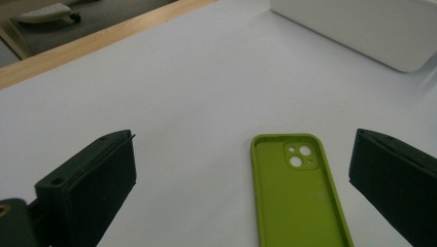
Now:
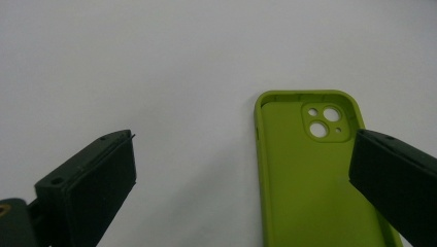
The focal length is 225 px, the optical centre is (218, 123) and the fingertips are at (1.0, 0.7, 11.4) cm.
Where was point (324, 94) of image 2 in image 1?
[299, 136]
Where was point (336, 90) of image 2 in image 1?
[307, 133]
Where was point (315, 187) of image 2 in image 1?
[294, 202]
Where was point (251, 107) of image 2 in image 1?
[248, 146]
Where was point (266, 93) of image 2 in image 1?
[258, 136]
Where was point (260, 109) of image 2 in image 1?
[254, 147]
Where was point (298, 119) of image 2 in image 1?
[281, 154]
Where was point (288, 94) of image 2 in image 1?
[273, 136]
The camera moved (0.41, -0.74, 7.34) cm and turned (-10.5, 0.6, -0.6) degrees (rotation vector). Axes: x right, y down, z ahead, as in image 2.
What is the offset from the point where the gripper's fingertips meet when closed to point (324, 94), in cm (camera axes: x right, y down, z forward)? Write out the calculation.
Match in image 1: (299, 136)
Lens distortion: small
Without the rotation = (299, 136) rotated by (10.5, -0.6, 0.6) degrees = (297, 95)
Shift in x = 297 − 324 = -27 px
Pixels from centre = 297 − 218 = 79 px
Depth = (focal length × move right − pixels from centre × move ahead) / shift = (225 × 0.41 − 79 × 7.34) / (-27) = (92.25 − 579.86) / (-27) = -487.61 / (-27) = 18.1 cm
Right of the camera = (x − centre x) × depth / focal length = (324 − 218) × 18.1 / 225 = 8.5 cm
Down from the camera = (y − centre y) × depth / focal length = (94 − 123) × 18.1 / 225 = -2.3 cm
From the fingertips = (right, down, depth) − fingertips = (8.5, -2.3, 18.1) − (1.0, 0.7, 11.4) = (7.5, -3.0, 6.7) cm
Between the fingers? no
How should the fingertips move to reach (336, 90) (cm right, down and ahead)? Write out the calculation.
Match in image 1: (307, 133)
Lens distortion: small
Without the rotation = (307, 133) rotated by (10.5, -0.6, 0.6) degrees = (305, 93)
Shift in x = 305 − 336 = -31 px
Pixels from centre = 305 − 218 = 87 px
Depth = (focal length × move right − pixels from centre × move ahead) / shift = (225 × 0.41 − 87 × 7.34) / (-31) = (92.25 − 638.58) / (-31) = -546.33 / (-31) = 17.6 cm
Right of the camera = (x − centre x) × depth / focal length = (336 − 218) × 17.6 / 225 = 9.2 cm
Down from the camera = (y − centre y) × depth / focal length = (90 − 123) × 17.6 / 225 = -2.6 cm
From the fingertips = (right, down, depth) − fingertips = (9.2, -2.6, 17.6) − (1.0, 0.7, 11.4) = (8.2, -3.3, 6.2) cm
Between the fingers? no
